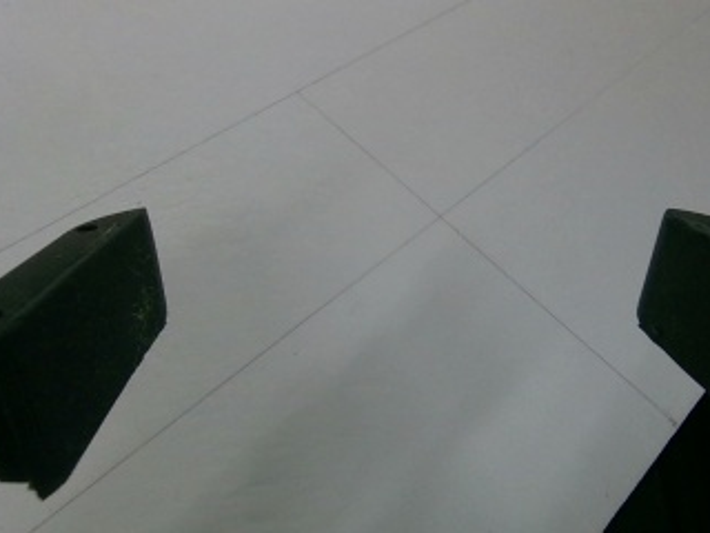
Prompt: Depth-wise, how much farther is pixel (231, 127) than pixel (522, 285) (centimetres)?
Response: 3.4 centimetres

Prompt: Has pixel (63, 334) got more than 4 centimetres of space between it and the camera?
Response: yes

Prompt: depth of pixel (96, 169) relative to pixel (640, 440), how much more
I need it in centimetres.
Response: 4.7 centimetres

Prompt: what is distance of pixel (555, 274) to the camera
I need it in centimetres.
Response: 18.1 centimetres

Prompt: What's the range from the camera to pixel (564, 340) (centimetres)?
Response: 16.8 centimetres

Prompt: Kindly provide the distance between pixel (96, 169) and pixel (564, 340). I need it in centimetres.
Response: 19.3 centimetres

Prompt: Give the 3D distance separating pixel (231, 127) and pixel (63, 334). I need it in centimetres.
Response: 16.4 centimetres

